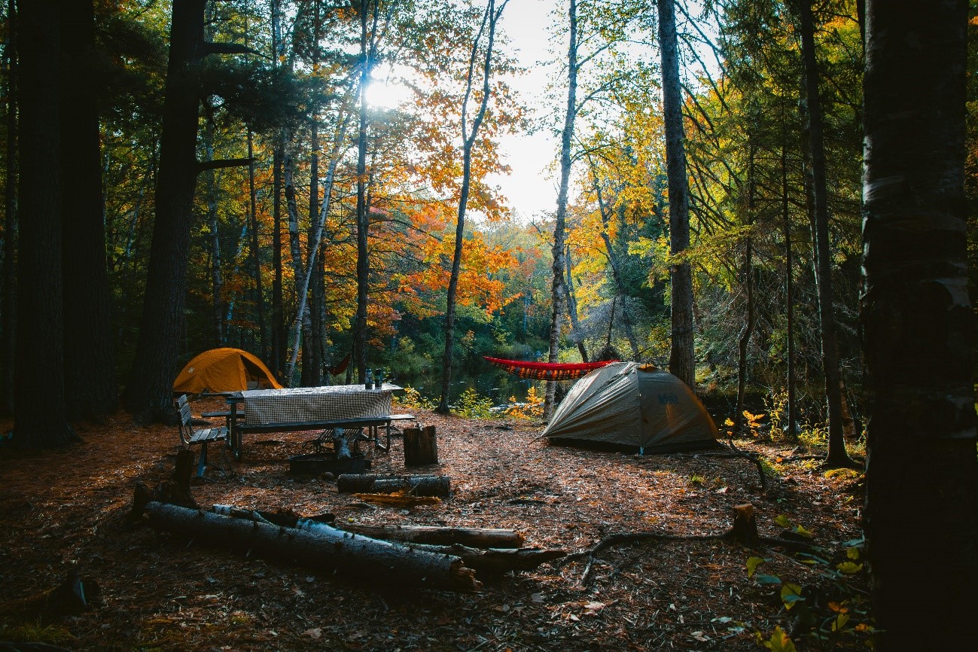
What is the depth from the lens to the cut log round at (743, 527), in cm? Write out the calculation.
Edges: (741, 504), (747, 545)
True size across the view: about 24.9 cm
Size in the image = sqrt((747 - 741)^2 + (545 - 504)^2) = 41 px
Focal length: about 540 px
Depth = focal length * true size / size in the image = 540 * 24.9 / 41 = 328.0 cm
